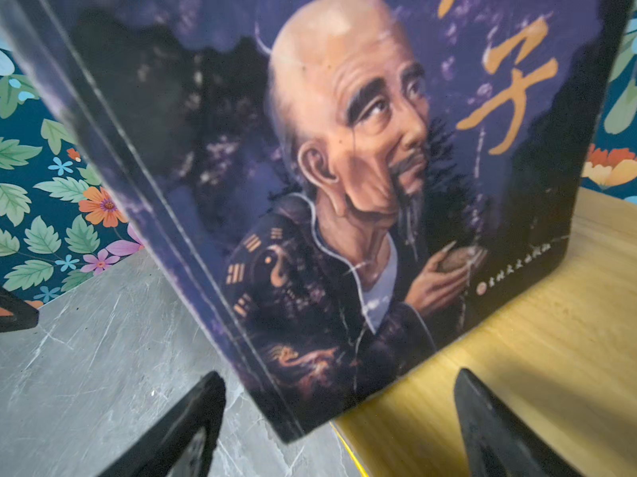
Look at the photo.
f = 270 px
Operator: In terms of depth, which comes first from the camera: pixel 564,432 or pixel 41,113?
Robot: pixel 564,432
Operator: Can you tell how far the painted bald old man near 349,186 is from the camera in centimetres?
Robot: 7.7
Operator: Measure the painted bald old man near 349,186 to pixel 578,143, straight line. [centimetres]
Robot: 9.3
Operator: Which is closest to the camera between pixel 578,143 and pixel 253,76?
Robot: pixel 253,76
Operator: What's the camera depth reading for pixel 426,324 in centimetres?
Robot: 10.5
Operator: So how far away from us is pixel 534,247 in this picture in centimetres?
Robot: 10.9
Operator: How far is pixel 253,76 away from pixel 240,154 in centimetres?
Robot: 1.7
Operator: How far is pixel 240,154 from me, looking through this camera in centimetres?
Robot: 6.6
